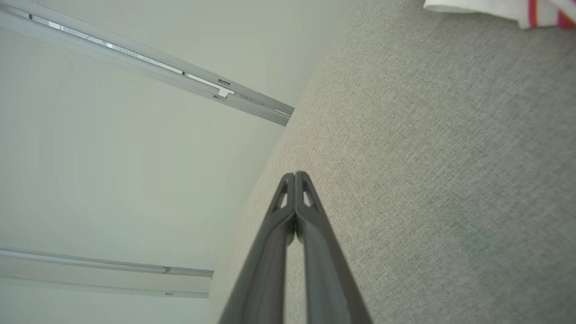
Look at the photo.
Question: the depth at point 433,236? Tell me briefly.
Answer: Approximately 13.4 cm.

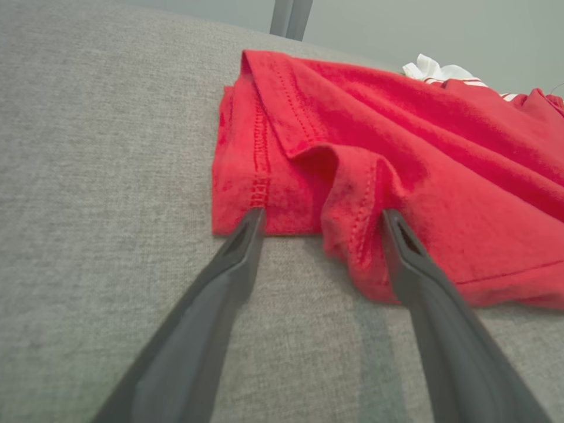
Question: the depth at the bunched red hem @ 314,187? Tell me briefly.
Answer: Approximately 11.1 cm.

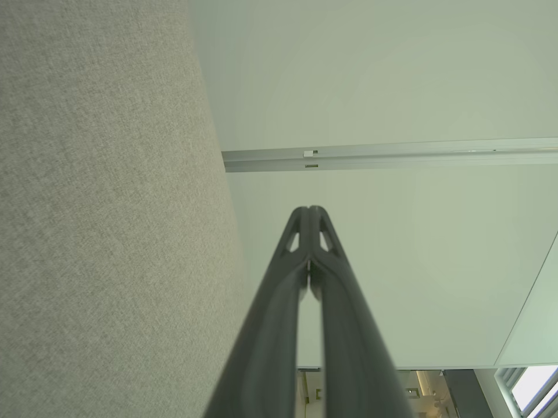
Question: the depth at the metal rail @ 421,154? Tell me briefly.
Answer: Approximately 69.7 cm.

